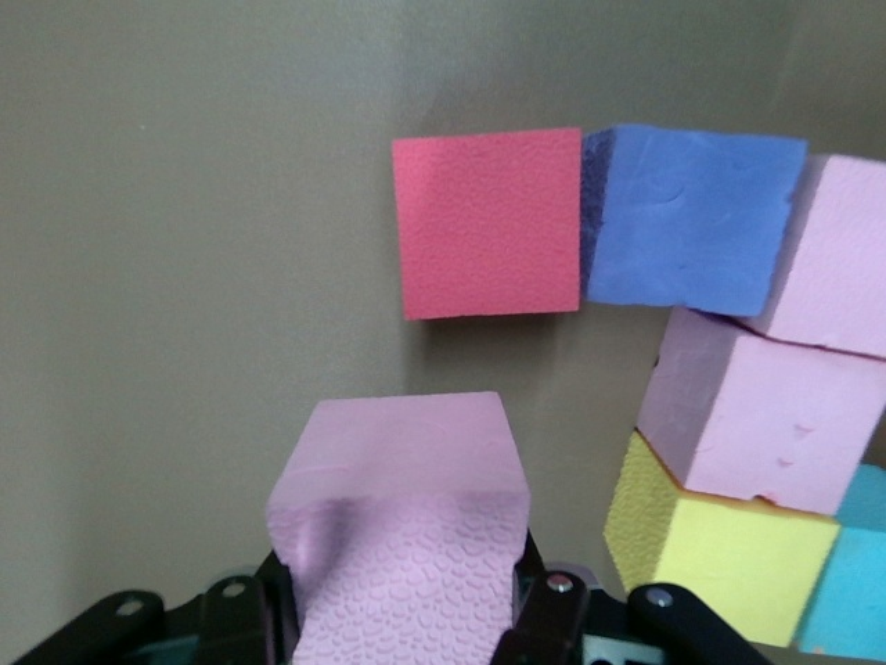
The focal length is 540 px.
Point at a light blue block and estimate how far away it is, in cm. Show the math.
Pixel: (690, 220)
Endpoints: (682, 303), (696, 132)
Span in the image = √((696 − 682)² + (303 − 132)²) = 172 px
Actual span ≈ 5.5 cm
Distance = focal length × actual span / span in the image = 540 × 5.5 / 172 = 17.3 cm
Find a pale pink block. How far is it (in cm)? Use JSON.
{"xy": [749, 416], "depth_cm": 19.1}
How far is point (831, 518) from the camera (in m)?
0.20
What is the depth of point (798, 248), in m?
0.17
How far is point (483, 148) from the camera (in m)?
0.17
